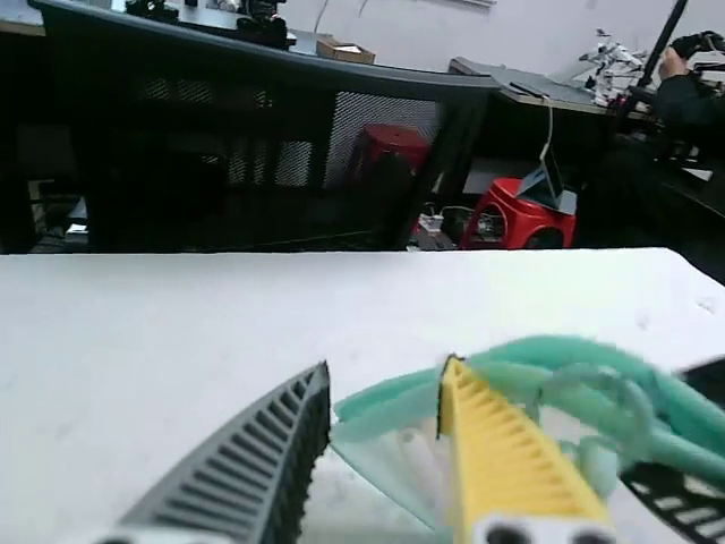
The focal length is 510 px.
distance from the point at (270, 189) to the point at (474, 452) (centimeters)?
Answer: 60
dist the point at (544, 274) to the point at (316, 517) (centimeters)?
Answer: 37
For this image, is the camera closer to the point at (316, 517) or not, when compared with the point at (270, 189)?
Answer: Yes
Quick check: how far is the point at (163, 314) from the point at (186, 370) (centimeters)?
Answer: 7
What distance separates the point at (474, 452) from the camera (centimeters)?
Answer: 10
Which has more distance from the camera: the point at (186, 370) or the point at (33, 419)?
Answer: point at (186, 370)
